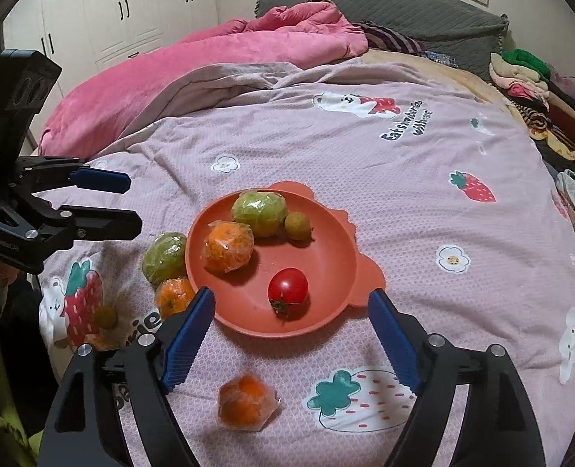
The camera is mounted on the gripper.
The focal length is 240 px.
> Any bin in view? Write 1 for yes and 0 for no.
0
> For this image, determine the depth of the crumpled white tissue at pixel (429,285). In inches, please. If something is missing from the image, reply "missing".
missing
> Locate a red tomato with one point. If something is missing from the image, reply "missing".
(288,289)
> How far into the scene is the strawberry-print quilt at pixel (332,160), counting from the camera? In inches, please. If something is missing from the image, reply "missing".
approx. 10.9 in
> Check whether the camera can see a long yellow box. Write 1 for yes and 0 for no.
0
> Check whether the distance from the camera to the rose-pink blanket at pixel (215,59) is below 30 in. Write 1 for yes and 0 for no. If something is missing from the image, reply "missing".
1
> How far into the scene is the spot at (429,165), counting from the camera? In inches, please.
approx. 10.6 in
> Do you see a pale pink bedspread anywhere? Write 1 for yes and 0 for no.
1
